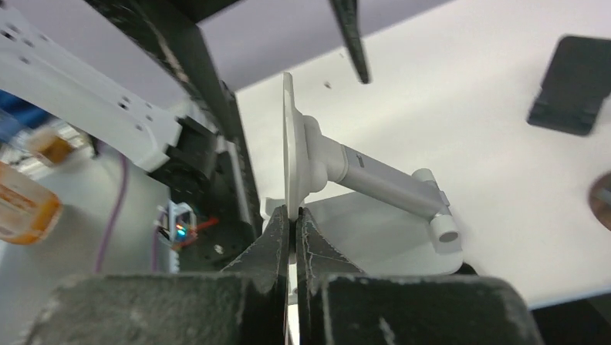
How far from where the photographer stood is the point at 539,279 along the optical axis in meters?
0.341

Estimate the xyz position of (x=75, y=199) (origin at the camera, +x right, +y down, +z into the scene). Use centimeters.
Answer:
(-43.7, 5.1, 61.6)

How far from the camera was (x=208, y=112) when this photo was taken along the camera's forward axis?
0.168 m

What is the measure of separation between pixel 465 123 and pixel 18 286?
74.4cm

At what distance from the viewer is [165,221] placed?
0.519 m

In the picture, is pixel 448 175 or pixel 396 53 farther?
pixel 396 53

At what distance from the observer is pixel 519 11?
0.583 m

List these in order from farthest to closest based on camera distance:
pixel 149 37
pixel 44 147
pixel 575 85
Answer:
pixel 44 147 → pixel 575 85 → pixel 149 37

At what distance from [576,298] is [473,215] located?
120mm

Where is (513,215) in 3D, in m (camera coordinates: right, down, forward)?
(0.238, 0.049, 0.385)

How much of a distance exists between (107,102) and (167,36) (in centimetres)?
23.4

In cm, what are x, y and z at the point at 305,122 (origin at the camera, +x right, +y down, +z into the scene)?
(0.0, -2.2, 14.5)

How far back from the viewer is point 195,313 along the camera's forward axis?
0.104 ft

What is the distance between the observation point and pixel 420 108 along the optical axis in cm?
51.8

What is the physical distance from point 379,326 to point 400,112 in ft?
1.714

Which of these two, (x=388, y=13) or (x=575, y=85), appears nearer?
(x=575, y=85)

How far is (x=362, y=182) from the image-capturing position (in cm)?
15.0

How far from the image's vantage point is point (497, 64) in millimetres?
528

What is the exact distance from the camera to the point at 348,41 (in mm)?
156

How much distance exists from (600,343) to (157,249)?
20.43 inches

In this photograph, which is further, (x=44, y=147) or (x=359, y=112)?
(x=44, y=147)

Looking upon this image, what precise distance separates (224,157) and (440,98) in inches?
14.17

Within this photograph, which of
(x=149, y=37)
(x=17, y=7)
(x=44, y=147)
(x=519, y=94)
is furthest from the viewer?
(x=44, y=147)
